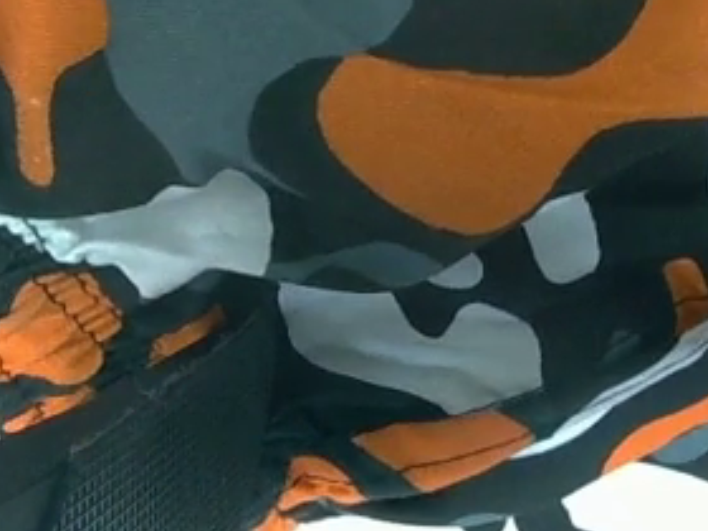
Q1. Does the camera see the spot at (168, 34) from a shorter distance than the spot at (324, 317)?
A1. Yes.

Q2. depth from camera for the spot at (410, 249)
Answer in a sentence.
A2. That's 14 centimeters.

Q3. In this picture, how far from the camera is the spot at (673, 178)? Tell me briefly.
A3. About 14 centimeters.

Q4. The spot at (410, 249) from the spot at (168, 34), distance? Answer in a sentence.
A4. It's about 4 centimeters.

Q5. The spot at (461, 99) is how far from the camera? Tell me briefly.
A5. Approximately 13 centimeters.

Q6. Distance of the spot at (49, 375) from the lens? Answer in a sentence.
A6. That's 14 centimeters.

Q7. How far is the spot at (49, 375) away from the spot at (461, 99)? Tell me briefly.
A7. ~7 centimeters

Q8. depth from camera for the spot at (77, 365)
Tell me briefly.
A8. Somewhere near 14 centimeters.

